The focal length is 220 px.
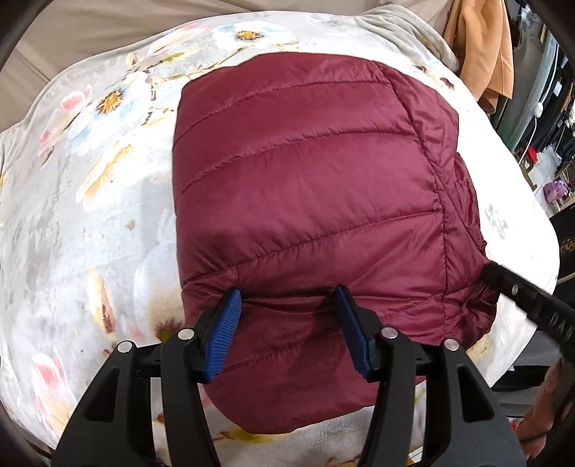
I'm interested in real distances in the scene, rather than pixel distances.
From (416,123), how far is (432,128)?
0.66 inches

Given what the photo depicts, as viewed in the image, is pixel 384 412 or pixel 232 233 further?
pixel 232 233

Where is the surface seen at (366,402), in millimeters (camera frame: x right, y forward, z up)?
(48, 99, -101)

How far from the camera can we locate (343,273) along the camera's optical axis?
0.11 meters

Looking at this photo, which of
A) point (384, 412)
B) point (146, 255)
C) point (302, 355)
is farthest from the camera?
point (146, 255)

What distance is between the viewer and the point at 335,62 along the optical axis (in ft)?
0.43

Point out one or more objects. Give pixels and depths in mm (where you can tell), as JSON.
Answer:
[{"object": "floral blanket", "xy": [90, 216]}, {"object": "maroon quilted puffer jacket", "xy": [306, 180], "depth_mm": 114}, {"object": "orange garment", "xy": [482, 54]}]

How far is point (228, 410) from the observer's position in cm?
10.3

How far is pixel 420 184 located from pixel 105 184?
336 mm

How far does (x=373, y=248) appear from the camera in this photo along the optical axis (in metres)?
0.11

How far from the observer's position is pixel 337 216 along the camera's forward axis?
113 mm

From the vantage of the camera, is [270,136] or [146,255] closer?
[270,136]

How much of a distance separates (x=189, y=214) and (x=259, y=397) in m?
0.12

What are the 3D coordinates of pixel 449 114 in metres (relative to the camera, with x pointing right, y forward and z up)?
(0.142, 0.132, 0.107)

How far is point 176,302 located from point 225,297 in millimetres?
97

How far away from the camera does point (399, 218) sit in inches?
4.56

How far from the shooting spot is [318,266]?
112 mm

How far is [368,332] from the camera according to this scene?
2.90 inches
